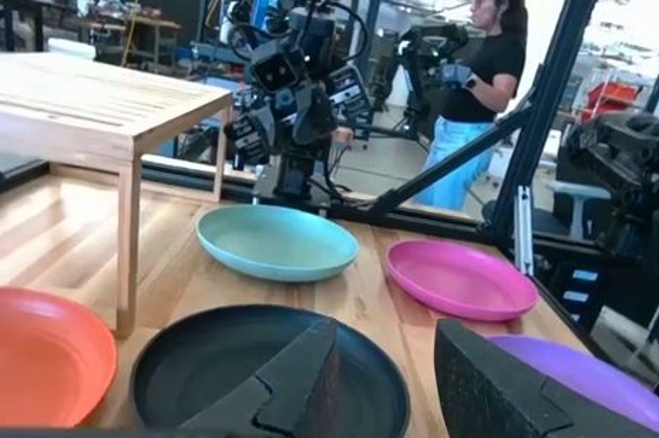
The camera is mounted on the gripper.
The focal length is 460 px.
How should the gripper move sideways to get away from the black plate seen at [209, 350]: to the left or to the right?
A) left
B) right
B

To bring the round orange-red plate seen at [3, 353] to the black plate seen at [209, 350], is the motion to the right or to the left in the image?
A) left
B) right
B

